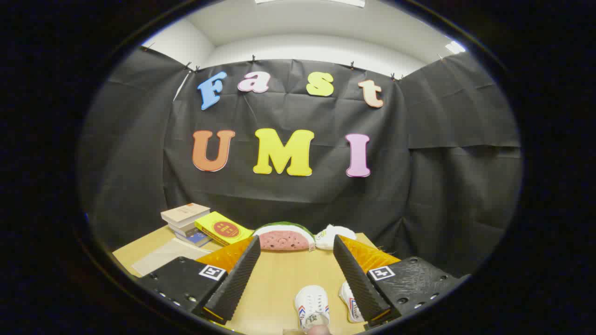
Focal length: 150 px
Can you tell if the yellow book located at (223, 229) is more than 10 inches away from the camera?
Yes

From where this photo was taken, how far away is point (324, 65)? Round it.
91 centimeters

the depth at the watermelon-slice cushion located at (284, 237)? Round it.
59 centimeters

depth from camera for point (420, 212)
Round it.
74 centimeters

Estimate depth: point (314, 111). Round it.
93 centimeters

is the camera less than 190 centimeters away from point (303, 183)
Yes

